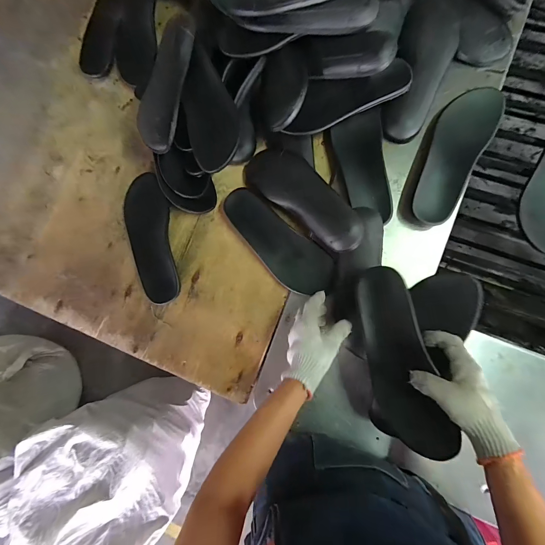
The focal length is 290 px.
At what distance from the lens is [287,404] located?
409 mm

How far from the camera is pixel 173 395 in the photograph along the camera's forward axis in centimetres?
116.6

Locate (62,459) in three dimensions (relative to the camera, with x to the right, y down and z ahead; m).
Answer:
(-0.733, 0.653, 1.003)

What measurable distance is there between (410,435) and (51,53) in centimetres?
112.8

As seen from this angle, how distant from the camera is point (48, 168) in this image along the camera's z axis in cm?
64.9

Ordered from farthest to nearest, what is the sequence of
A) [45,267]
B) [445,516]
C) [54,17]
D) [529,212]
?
[54,17] → [45,267] → [529,212] → [445,516]

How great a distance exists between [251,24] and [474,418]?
26.95 inches

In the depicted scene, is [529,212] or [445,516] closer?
[445,516]

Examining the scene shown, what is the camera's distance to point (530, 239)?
53.0 centimetres

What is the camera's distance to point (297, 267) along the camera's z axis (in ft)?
1.785

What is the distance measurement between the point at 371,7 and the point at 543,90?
417 mm

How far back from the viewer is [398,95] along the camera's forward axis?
529 mm

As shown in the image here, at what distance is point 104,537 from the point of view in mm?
998

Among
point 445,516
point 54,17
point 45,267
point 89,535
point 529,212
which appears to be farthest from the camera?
point 89,535

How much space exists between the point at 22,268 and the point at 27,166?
9.18 inches

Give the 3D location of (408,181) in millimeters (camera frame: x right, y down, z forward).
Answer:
(259, -173, 548)

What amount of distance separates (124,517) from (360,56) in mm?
1504

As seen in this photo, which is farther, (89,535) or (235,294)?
(89,535)

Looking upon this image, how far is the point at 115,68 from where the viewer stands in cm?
64.9

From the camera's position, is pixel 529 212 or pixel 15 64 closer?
pixel 529 212

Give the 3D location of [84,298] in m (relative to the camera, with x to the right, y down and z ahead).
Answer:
(-0.393, 0.054, 0.599)

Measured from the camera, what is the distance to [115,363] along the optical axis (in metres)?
1.308

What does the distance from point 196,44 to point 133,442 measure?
3.895 ft
